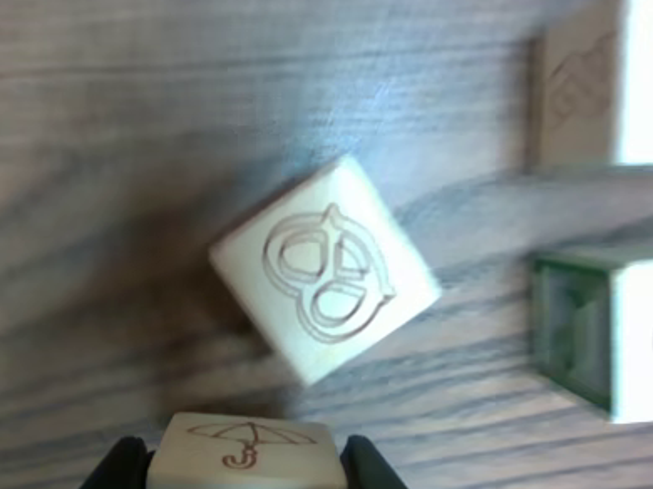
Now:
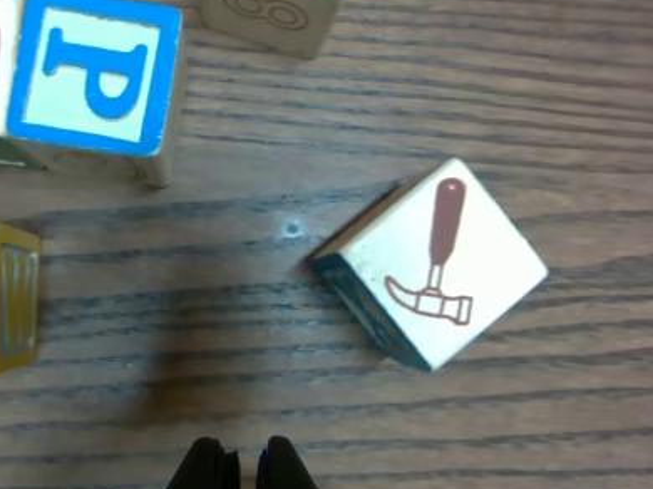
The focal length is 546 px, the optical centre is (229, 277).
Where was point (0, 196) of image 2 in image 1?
[619, 200]
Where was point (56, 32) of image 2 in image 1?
out of view
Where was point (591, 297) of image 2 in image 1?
out of view
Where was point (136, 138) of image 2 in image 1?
out of view
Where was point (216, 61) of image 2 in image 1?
out of view
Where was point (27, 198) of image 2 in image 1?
[648, 198]
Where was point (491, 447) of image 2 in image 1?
out of view
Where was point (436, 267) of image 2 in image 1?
out of view
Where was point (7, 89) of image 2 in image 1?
out of view
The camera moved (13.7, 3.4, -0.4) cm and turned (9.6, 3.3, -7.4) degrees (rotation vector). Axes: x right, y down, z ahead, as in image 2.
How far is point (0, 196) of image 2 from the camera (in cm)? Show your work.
Same point in image 1: (619, 200)
Lens distortion: small
Corrected for the turn = (619, 200) rotated by (-9.6, -3.3, 7.4) degrees = (573, 340)
Parallax in x = 573 - 0 = 573 px
Pixels from centre = 573 - 229 = 344 px
Depth = (focal length * move right - pixels from centre * move ahead) / parallax = (546 * 13.7 - 344 * (-0.4)) / 573 = (7480.2 - (-137.6)) / 573 = 7617.8 / 573 = 13.3 cm
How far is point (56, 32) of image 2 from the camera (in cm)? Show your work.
Same point in image 1: out of view, so can't triangulate
Estimated depth ≈ 10.2 cm
